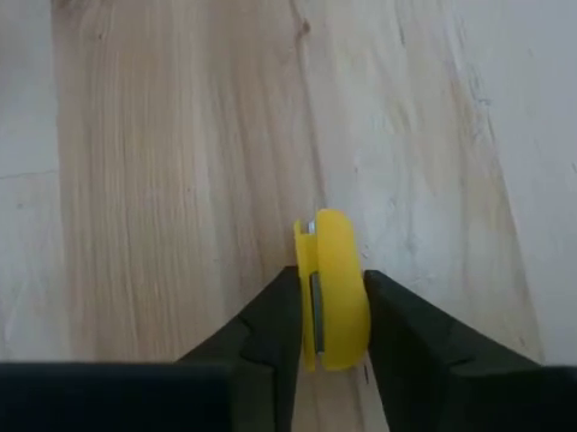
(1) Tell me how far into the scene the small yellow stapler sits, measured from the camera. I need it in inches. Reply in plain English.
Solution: Looking through the camera, the small yellow stapler is about 3.6 inches away.
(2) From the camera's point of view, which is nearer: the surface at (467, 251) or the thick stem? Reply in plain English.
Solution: I don't see a thick stem.
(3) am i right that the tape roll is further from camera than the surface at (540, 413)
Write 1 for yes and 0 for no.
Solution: I can't spot any tape roll.
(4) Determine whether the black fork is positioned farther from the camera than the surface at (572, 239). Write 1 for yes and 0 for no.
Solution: There isn't a black fork in this view.
